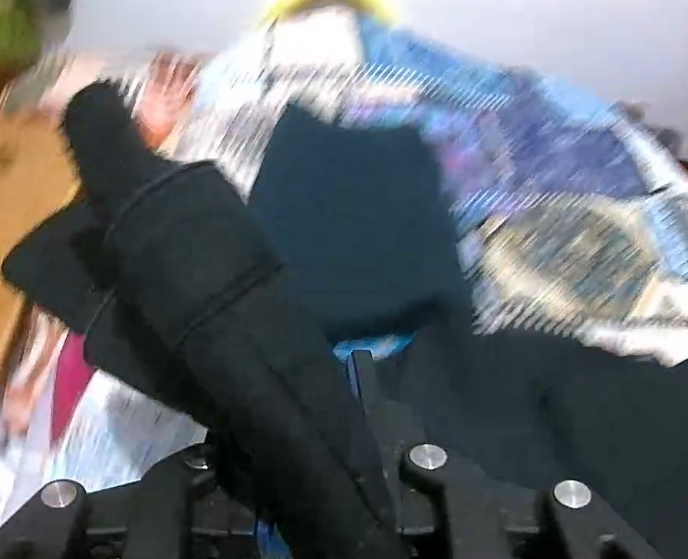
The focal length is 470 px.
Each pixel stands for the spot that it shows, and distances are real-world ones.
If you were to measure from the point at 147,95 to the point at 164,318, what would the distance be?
2.775 ft

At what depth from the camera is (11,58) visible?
1027mm

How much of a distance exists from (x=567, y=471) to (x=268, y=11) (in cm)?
144.2

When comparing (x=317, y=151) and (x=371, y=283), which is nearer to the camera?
(x=371, y=283)

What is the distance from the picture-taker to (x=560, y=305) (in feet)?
1.219

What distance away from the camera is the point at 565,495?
0.067 meters

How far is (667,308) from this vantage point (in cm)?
39.2

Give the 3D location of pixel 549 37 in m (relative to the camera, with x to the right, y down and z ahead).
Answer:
(0.725, -0.815, 1.358)

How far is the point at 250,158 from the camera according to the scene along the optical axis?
1.708 ft

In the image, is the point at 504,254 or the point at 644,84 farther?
the point at 644,84

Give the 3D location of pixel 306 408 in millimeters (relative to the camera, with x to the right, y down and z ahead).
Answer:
(-6, 20, 71)

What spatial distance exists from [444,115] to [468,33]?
98.3 cm

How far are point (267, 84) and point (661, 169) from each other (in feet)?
1.866

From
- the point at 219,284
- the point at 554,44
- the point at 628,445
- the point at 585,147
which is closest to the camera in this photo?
the point at 219,284

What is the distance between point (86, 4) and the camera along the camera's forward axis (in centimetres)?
115.6

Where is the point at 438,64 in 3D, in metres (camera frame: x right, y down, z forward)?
(0.155, -0.340, 0.684)

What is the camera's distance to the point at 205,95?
1.995 ft

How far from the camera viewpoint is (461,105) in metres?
0.631

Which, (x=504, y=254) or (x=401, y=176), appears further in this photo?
(x=401, y=176)

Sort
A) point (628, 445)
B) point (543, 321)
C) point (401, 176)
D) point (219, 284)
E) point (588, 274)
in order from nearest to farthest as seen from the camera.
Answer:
point (219, 284), point (628, 445), point (543, 321), point (588, 274), point (401, 176)

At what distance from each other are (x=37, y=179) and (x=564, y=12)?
5.219ft

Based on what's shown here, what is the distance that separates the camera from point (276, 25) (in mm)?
675

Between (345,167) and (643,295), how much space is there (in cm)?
34.4
